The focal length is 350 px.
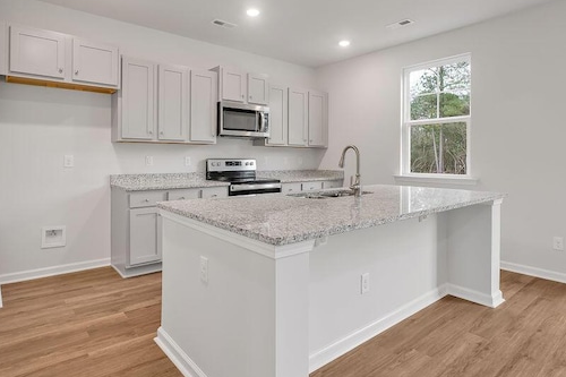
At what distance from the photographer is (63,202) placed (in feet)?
11.6

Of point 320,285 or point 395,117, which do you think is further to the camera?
point 395,117

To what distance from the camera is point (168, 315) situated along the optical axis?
2.20 meters

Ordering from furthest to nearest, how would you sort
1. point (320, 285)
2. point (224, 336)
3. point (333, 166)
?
1. point (333, 166)
2. point (320, 285)
3. point (224, 336)

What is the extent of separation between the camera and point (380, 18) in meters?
3.66

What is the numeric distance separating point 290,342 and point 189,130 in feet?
10.1

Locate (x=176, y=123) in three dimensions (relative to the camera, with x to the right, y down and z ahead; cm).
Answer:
(-118, -72, 388)

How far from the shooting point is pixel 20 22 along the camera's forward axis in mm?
3208

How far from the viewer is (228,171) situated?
459 centimetres

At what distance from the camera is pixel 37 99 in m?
3.34

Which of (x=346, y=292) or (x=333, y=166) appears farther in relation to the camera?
(x=333, y=166)

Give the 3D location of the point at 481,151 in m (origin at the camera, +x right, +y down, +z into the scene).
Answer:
(2.19, -0.42, 3.88)

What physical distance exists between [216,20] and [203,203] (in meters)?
2.47

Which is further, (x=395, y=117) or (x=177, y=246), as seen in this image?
(x=395, y=117)

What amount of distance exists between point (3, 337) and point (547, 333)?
3503mm

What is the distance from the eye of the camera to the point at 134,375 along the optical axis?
193cm

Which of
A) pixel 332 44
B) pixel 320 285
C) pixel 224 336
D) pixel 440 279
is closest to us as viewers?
pixel 224 336

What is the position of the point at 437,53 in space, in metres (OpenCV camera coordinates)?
(1.85, -1.61, 4.15)

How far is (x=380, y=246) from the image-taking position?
2323mm

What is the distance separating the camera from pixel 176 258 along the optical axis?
81.5 inches

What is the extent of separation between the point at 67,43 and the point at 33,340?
247cm

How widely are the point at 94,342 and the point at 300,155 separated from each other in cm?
398

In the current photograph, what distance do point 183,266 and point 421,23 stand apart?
3.52 metres
